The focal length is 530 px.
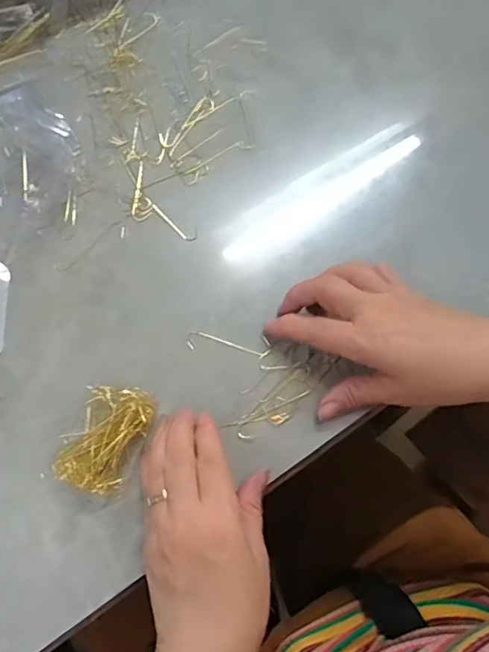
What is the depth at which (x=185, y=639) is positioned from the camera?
278mm

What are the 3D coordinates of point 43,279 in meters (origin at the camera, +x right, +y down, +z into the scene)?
(-0.157, -0.036, 0.410)

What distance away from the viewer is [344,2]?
54.9 centimetres

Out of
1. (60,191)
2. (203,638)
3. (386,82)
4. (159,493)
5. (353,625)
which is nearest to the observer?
(203,638)

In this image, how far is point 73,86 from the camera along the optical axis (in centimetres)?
48.8

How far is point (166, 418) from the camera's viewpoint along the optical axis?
0.359 m

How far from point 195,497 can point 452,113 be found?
1.284ft

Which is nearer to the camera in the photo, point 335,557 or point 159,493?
point 159,493

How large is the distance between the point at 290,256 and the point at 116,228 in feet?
0.472

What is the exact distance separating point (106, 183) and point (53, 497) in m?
0.256

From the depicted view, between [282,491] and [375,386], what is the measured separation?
28.5 cm

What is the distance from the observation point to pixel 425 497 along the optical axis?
22.19 inches

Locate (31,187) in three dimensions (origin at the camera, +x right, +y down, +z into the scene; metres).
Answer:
(-0.179, -0.116, 0.443)

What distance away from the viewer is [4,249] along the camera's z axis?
1.374 ft

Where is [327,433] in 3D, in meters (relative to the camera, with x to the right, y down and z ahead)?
(0.058, 0.075, 0.369)

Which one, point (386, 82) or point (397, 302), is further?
point (386, 82)

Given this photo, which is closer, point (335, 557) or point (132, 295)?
point (132, 295)

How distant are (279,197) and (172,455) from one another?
23.5 cm

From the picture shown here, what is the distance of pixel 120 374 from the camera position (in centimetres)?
37.9

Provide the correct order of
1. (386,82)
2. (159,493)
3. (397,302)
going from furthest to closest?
1. (386,82)
2. (397,302)
3. (159,493)

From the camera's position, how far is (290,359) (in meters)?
0.393

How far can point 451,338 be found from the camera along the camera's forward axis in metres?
0.330

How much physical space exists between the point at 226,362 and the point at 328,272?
3.84 inches
